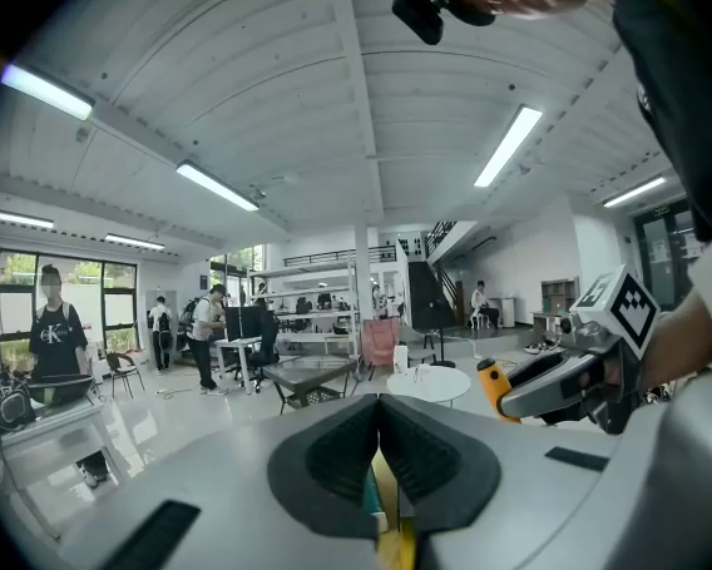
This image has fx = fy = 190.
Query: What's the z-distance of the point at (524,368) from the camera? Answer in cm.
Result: 17cm
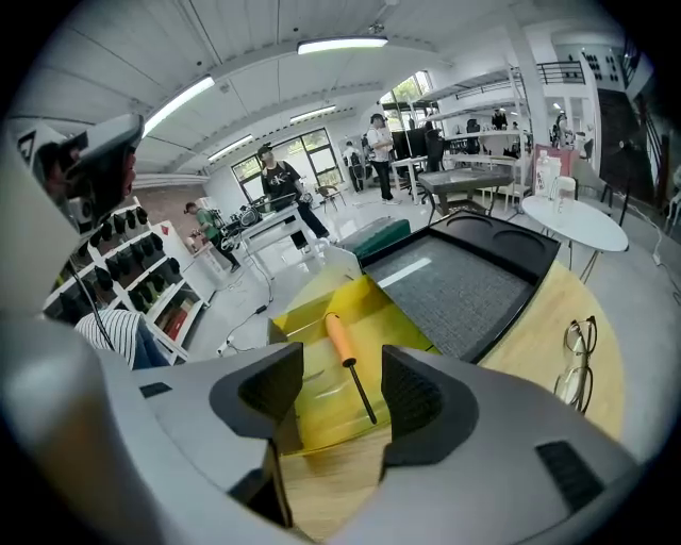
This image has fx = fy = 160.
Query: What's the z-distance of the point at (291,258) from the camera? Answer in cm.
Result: 260cm
